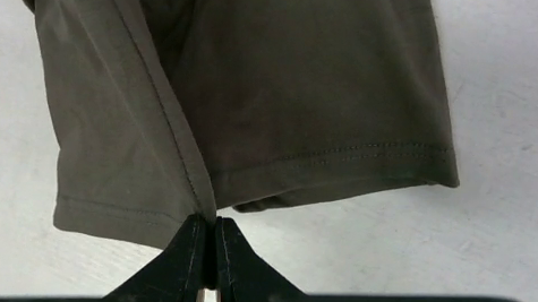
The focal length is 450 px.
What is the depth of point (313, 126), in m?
0.191
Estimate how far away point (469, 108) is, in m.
0.182
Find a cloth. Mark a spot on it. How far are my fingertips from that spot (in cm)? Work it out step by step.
Where the fingertips would meet: pixel (199, 227), depth ≈ 14.9 cm
Cloth: pixel (240, 51), depth ≈ 19.7 cm
Ahead = object depth − fingertip depth = 19.7 − 14.9 = 4.8 cm
Right of the fingertips ≈ 1.7 cm
Down from the fingertips ≈ -7.2 cm
Distance = √(ahead² + right² + down²) = √(4.8² + 1.7² + (-7.2)²) = 8.8 cm
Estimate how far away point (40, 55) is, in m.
0.242
